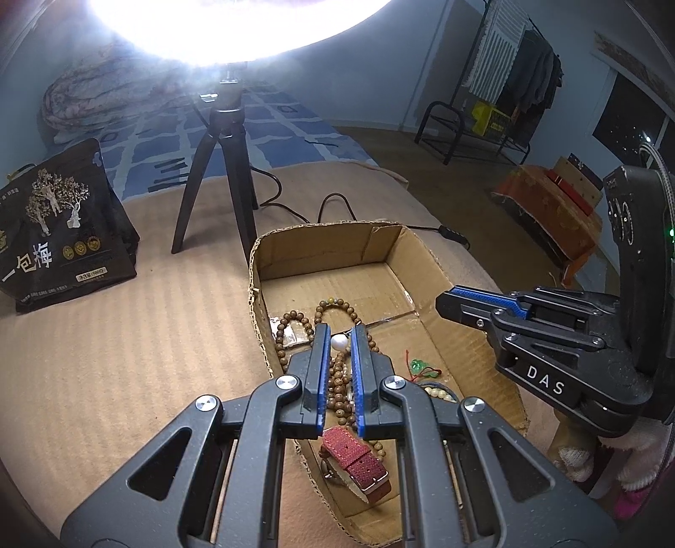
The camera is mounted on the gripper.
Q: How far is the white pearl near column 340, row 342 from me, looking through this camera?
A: Around 9.0 inches.
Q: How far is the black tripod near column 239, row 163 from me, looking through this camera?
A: Around 8.1 inches.
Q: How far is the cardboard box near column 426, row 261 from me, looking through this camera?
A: Around 10.3 inches.
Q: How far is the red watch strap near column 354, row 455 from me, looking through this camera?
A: Around 4.8 inches.
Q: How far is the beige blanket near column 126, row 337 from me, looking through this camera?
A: Around 7.3 inches.
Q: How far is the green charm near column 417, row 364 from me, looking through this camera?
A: Around 9.1 inches.
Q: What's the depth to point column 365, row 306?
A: About 10.5 inches from the camera.
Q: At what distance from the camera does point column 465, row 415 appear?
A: Its depth is about 2.4 inches.
